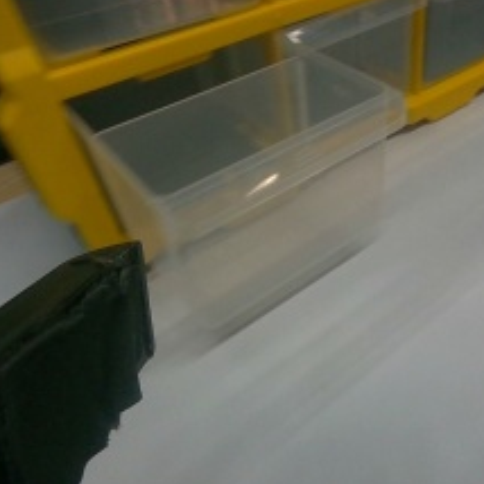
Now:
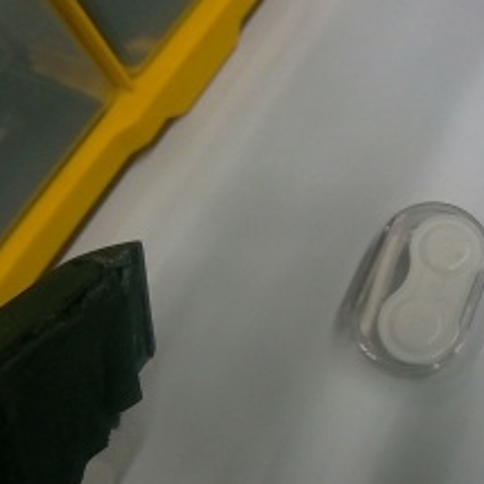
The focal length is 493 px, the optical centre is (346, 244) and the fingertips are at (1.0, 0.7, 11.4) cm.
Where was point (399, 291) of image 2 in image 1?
out of view
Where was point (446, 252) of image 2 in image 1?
out of view
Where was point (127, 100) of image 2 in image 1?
[411, 98]
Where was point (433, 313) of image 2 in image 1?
out of view
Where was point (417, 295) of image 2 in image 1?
out of view
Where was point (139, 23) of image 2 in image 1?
[439, 63]
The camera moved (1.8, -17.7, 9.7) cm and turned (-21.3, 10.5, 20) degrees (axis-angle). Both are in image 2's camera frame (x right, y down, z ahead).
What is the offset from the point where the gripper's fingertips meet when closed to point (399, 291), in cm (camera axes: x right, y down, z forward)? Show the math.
Same point in image 1: out of view, so can't triangulate
Depth by eye ≈ 17.1 cm
Right of the camera = (x - centre x) * depth / focal length = (399 - 346) * 17.1 / 493 = 1.8 cm
Down from the camera = (y - centre y) * depth / focal length = (291 - 244) * 17.1 / 493 = 1.6 cm
From the fingertips = (right, down, depth) - fingertips = (1.8, 1.6, 17.1) - (1.0, 0.7, 11.4) = (0.8, 0.9, 5.7) cm
Between the fingers? no
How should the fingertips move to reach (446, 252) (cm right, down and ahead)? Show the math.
Same point in image 1: out of view, so can't triangulate
Depth by eye ≈ 17.6 cm
Right of the camera = (x - centre x) * depth / focal length = (446 - 346) * 17.6 / 493 = 3.6 cm
Down from the camera = (y - centre y) * depth / focal length = (252 - 244) * 17.6 / 493 = 0.3 cm
From the fingertips = (right, down, depth) - fingertips = (3.6, 0.3, 17.6) - (1.0, 0.7, 11.4) = (2.6, -0.4, 6.2) cm
Between the fingers? no
